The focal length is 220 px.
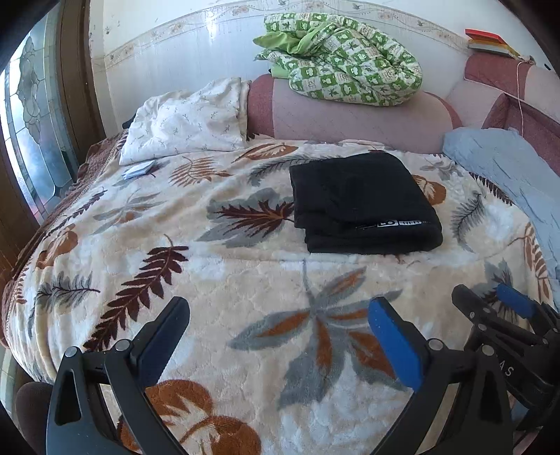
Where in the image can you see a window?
[31, 116]

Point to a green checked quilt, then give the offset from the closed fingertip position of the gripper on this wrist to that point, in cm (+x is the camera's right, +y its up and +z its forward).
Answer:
(343, 59), offset (17.9, 52.2, 29.7)

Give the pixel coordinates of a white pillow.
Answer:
[185, 122]

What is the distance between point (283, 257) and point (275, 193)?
14.5cm

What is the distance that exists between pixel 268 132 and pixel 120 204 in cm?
45.6

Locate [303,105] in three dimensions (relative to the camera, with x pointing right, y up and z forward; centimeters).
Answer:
(7.2, 37.8, 54.5)

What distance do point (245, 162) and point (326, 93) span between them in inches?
12.30

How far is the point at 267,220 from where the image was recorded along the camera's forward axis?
0.302 meters

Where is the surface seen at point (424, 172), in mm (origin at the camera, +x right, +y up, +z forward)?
(357, 154, 427)

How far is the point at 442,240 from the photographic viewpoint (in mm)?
223

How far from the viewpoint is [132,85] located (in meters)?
0.723

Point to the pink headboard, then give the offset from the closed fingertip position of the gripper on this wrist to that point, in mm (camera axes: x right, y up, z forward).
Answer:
(350, 118), offset (211, 380, 416)

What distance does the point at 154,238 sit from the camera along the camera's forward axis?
0.271 metres

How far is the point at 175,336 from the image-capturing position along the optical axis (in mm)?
86

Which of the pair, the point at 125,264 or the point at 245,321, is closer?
the point at 245,321

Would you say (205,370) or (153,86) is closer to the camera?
(205,370)

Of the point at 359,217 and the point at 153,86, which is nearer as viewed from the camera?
the point at 359,217

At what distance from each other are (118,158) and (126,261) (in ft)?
1.630

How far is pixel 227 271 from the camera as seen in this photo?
0.230 metres

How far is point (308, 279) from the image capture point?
221mm

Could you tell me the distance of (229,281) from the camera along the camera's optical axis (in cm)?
22.0

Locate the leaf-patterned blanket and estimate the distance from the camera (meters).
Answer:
(209,265), 0.236 meters
